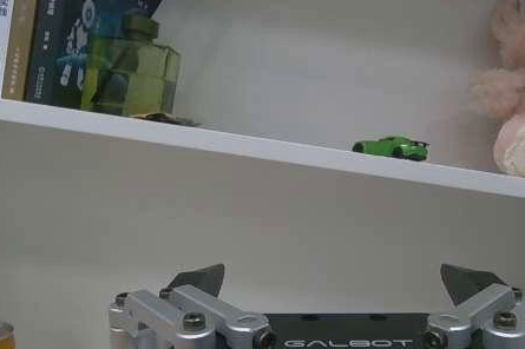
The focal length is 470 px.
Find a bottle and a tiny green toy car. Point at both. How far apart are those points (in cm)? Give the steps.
Bottle: at (131, 72), depth ≈ 51.1 cm
Tiny green toy car: at (398, 147), depth ≈ 46.6 cm
Gap across the image ≈ 29.7 cm
Depth gap = 51.1 - 46.6 = 4.5 cm
Distance = √(gap across the image² + depth gap²) = √(29.7² + 4.5²) = 30.0 cm
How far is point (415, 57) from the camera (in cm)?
65.9
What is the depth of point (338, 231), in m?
0.66
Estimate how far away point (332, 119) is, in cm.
65.3
